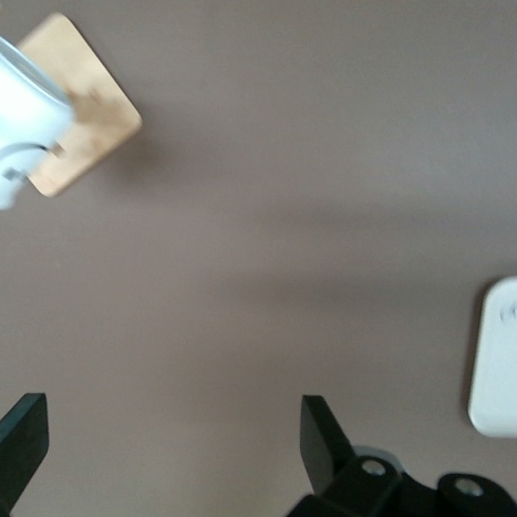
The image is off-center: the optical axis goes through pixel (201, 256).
Tell me the x, y and z of the white cup as seen from the camera, in mm, with x right, y down, z forward.
(-118, -90, 264)
